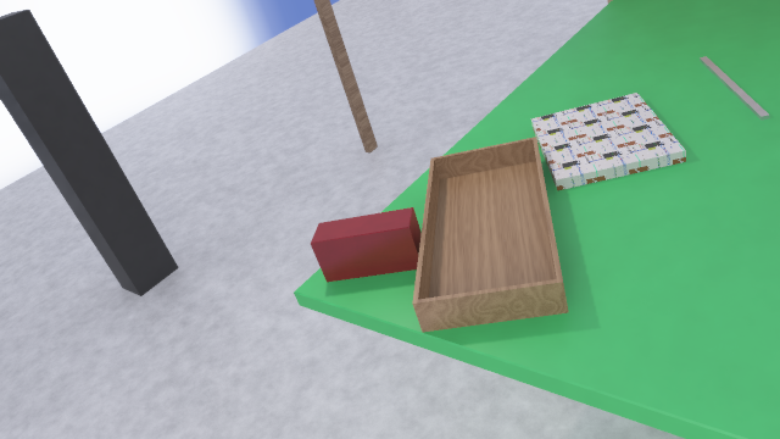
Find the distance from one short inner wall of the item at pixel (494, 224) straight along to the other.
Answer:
367 millimeters.
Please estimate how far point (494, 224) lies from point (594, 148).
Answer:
226 millimeters.
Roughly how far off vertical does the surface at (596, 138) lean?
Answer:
90°.
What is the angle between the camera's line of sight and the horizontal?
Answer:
30°.
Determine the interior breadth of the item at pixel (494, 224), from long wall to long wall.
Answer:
168 millimeters.
